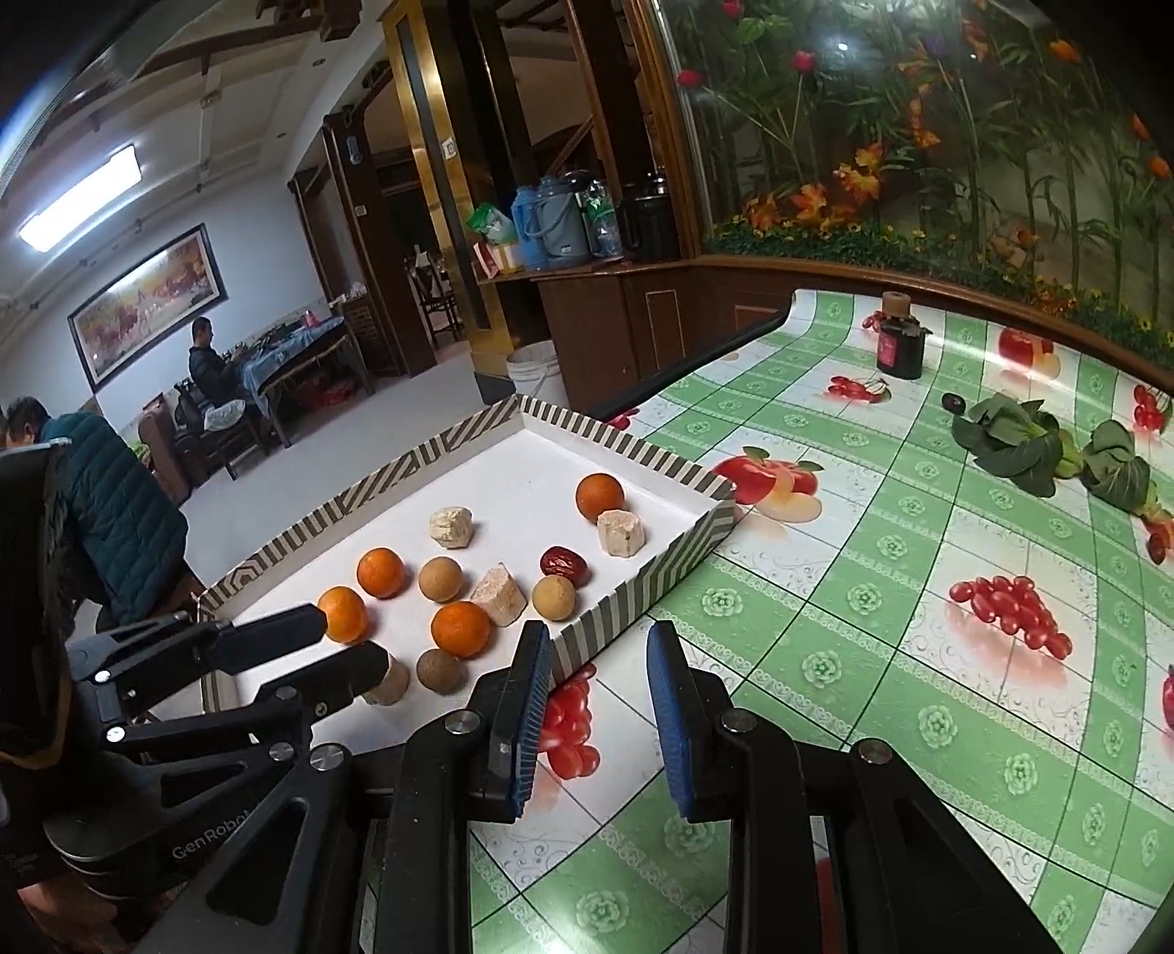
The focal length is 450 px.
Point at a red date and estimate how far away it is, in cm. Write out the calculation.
Position in the image: (563, 566)
Edges: (542, 556), (589, 575)
Apparent size = sqrt((589 - 542)^2 + (575 - 556)^2) = 51 px
Actual size: about 2.9 cm
Depth = focal length * actual size / apparent size = 450 * 2.9 / 51 = 25.6 cm
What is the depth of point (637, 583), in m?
0.22
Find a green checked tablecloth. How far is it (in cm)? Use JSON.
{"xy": [881, 588], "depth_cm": 21.7}
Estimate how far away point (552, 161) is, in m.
1.60
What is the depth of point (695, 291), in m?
1.33
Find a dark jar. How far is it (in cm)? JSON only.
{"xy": [899, 346], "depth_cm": 37.8}
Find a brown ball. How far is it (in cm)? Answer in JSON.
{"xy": [441, 672], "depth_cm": 20.9}
